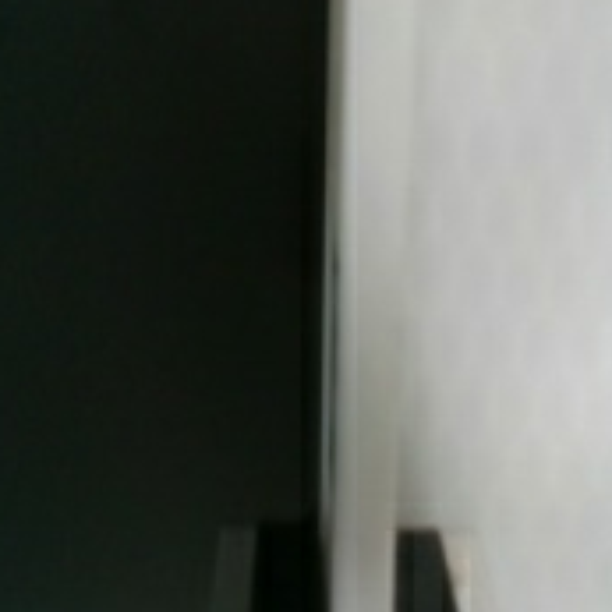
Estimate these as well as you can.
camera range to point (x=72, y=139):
10 centimetres.
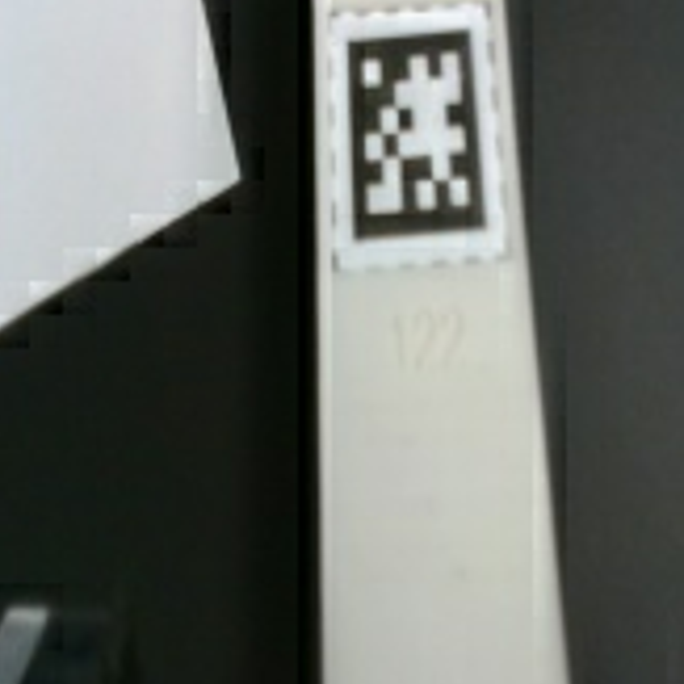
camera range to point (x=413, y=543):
9 centimetres.
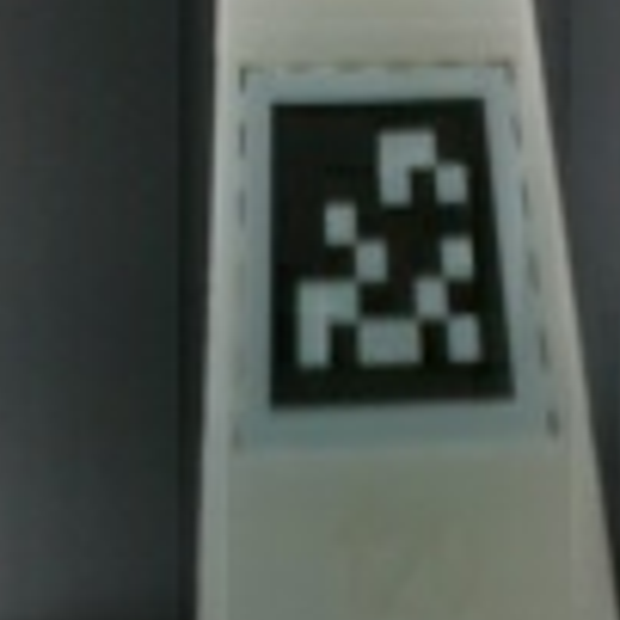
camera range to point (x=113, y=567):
36 centimetres.
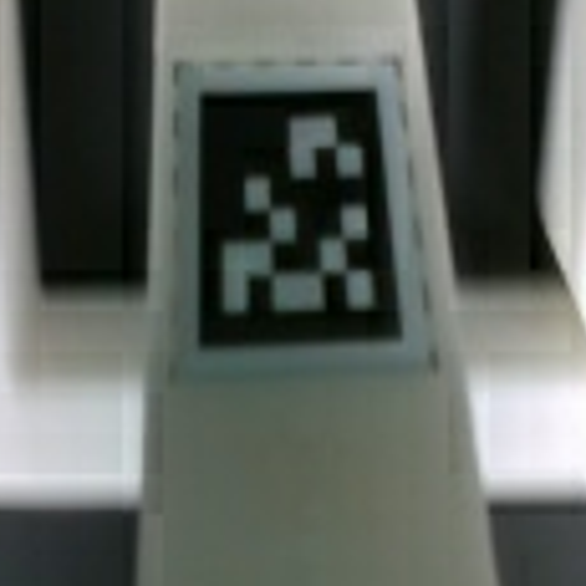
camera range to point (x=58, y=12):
21 centimetres.
